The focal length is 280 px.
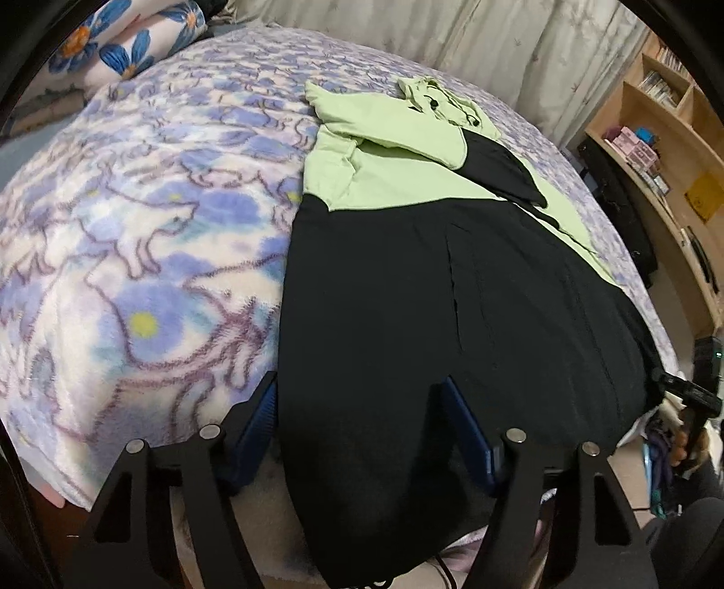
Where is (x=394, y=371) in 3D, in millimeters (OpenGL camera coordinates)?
(16, -31, -131)

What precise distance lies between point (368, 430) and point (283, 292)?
0.254 ft

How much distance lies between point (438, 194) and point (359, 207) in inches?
3.95

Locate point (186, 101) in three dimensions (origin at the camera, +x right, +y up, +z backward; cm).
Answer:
(-24.1, 28.4, -24.7)

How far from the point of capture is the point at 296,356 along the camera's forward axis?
119 mm

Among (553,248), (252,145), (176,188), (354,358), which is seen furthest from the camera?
(553,248)

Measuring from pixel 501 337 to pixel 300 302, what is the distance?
0.132 m

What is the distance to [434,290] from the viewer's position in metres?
0.176

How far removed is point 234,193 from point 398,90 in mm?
548

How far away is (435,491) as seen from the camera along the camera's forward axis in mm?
101

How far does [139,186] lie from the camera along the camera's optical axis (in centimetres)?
14.7

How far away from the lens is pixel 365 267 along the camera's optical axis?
0.167 metres

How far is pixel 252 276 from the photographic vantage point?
0.460 ft

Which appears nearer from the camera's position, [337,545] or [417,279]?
[337,545]

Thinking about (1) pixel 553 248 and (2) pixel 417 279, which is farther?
(1) pixel 553 248

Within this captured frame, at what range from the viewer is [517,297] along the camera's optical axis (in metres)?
0.203

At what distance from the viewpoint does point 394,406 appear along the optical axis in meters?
0.120

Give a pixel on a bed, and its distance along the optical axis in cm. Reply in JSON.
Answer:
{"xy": [150, 253], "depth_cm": 12.1}
